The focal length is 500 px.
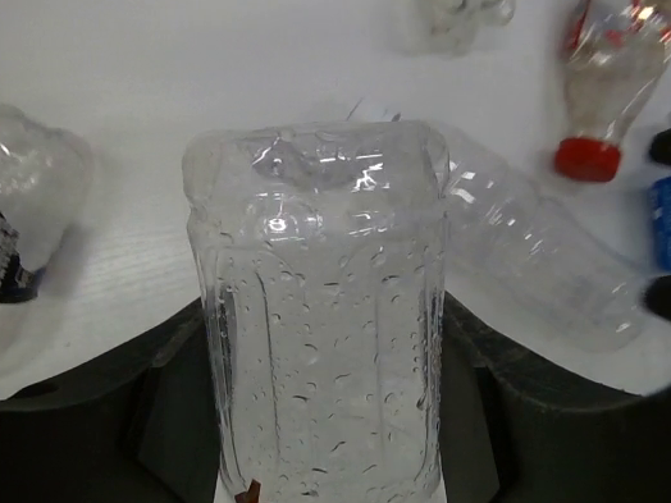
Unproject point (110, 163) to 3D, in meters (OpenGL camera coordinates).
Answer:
(-0.125, 0.049, -0.280)

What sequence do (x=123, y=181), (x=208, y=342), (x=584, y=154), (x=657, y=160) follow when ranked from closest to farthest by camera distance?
(x=208, y=342), (x=657, y=160), (x=123, y=181), (x=584, y=154)

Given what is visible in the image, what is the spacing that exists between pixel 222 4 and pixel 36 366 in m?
0.230

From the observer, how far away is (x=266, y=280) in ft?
0.384

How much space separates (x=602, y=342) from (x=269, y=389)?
25.7 centimetres

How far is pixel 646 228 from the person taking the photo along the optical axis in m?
0.357

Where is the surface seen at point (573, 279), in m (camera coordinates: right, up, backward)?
(0.140, -0.017, -0.289)

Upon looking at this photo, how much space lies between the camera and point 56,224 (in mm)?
238

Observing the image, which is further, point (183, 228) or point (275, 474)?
point (183, 228)

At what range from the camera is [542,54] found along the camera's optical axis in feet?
1.150

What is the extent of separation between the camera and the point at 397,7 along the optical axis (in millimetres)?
328

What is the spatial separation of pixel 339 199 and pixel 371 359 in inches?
1.55

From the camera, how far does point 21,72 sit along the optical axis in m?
0.273

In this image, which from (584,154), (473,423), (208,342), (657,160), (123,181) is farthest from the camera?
(584,154)

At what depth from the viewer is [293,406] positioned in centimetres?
11.9

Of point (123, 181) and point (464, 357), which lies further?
point (123, 181)

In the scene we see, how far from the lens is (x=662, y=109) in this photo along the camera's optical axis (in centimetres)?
37.1

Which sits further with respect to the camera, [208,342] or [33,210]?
[33,210]

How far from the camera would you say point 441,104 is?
0.329m

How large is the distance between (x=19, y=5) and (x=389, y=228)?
27.5 cm

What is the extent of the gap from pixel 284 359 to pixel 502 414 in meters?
0.062

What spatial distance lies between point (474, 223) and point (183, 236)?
0.547 feet

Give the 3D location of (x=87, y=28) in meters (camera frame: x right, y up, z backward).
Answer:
(-0.140, 0.126, -0.283)
